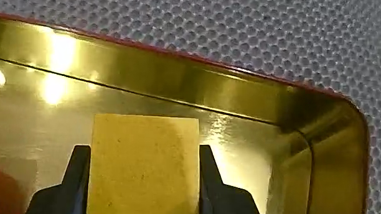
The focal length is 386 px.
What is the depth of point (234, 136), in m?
0.16
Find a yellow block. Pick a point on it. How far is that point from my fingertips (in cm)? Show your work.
Where the fingertips would meet: at (142, 159), depth ~ 13.1 cm
Yellow block: at (144, 177), depth ~ 10.4 cm
Ahead = object depth - fingertip depth = 10.4 - 13.1 = -2.7 cm
Right of the fingertips ~ 0.1 cm
Down from the fingertips ~ -0.2 cm
Straight-line distance = sqrt(ahead**2 + right**2 + down**2) = sqrt((-2.7)**2 + 0.1**2 + (-0.2)**2) = 2.7 cm
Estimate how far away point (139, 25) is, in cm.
19.5
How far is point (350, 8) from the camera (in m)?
0.21
